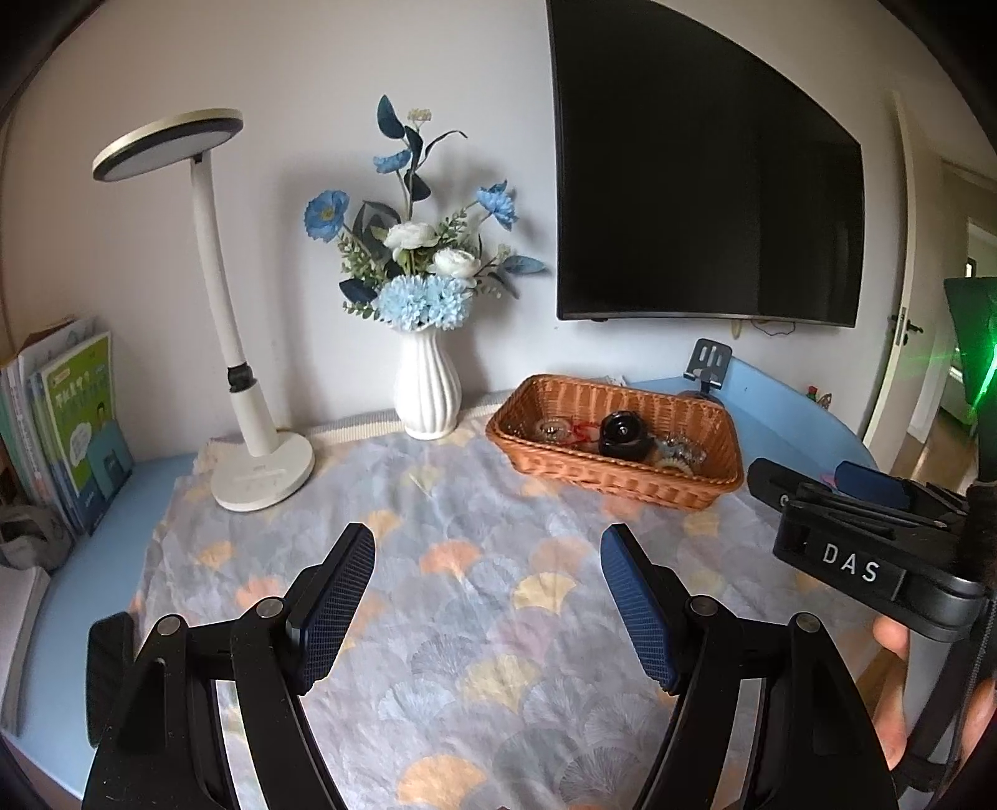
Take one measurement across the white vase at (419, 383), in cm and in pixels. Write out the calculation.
Physical size: about 8.4 cm
Endpoints: (395, 383), (459, 383)
Size in the image = 459 - 395 = 64 px
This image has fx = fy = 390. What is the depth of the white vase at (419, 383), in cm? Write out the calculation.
Depth = focal length * physical size / size in the image = 390 * 8.4 / 64 = 51.2 cm
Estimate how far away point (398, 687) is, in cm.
23.5
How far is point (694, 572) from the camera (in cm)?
31.3
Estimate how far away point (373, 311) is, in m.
0.432
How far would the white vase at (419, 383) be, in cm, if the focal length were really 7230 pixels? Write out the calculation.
Depth = focal length * physical size / size in the image = 7230 * 8.4 / 64 = 948.9 cm
